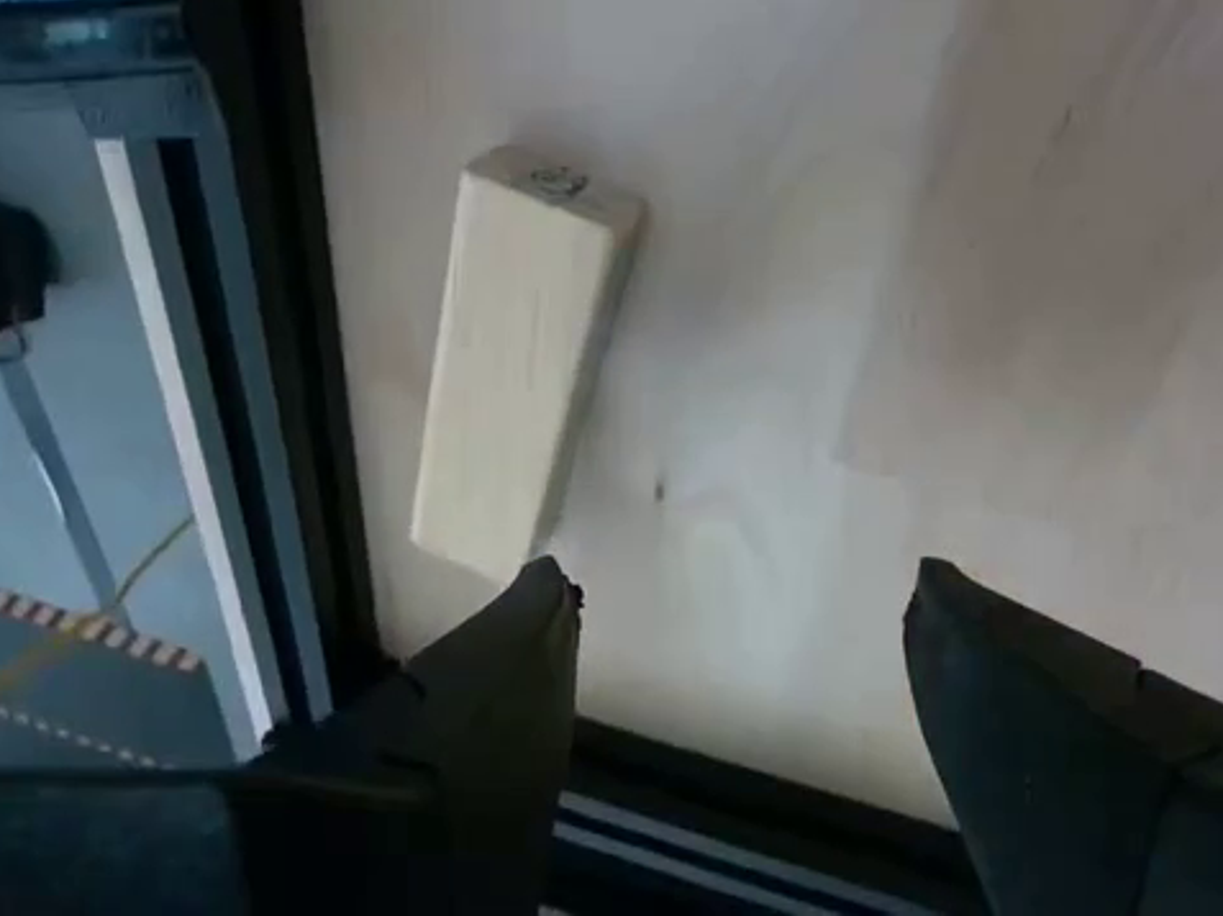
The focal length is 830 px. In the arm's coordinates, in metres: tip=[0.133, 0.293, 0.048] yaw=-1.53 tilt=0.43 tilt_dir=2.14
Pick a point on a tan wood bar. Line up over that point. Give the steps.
Tan wood bar: pixel (521, 355)
Where the gripper would land: (809, 455)
Offset right in the picture ≈ -0.042 m
Offset up in the picture ≈ 0.021 m
Picture right, in the arm's axes = (cos(yaw), sin(yaw)) = (cos(-1.53), sin(-1.53)) = (0.041, -0.999)
Picture up, in the arm's axes = (-sin(yaw), cos(yaw)) = (0.999, 0.041)
Move = offset right × picture right + offset up × picture up = -0.042 × (0.041, -0.999) + 0.021 × (0.999, 0.041) = (0.019, 0.043) m
Target = tip + move = (0.133, 0.293) + (0.019, 0.043) = (0.152, 0.336) m
Distance to move = √(0.019² + 0.043²) = 0.047 m
Lined up before moving (within 0.02 m)? 0.047 ≥ 0.02, so no
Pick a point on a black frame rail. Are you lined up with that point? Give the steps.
Black frame rail: pixel (257, 378)
Where the gripper would land: (809, 455)
Offset right in the picture ≈ -0.092 m
Offset up in the picture ≈ 0.012 m
Picture right, in the arm's axes = (cos(yaw), sin(yaw)) = (cos(-1.53), sin(-1.53)) = (0.041, -0.999)
Picture up, in the arm's axes = (-sin(yaw), cos(yaw)) = (0.999, 0.041)
Move = offset right × picture right + offset up × picture up = -0.092 × (0.041, -0.999) + 0.012 × (0.999, 0.041) = (0.008, 0.092) m
Target = tip + move = (0.133, 0.293) + (0.008, 0.092) = (0.141, 0.385) m
Distance to move = √(0.008² + 0.092²) = 0.092 m
Lined up (within 0.02 m)? 0.092 ≥ 0.02, so no
